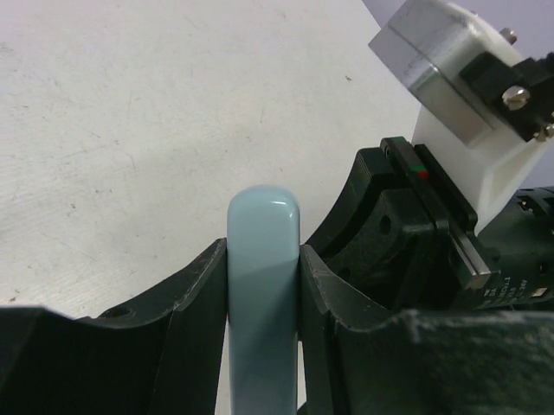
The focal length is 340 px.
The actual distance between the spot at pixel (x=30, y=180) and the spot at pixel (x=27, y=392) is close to 31.6 cm.
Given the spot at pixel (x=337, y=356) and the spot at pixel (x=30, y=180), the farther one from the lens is the spot at pixel (x=30, y=180).
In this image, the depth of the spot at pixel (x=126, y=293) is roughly 29.1 cm.
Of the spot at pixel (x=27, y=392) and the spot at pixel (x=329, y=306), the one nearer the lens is the spot at pixel (x=27, y=392).
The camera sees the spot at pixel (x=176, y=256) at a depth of 32.2 cm.
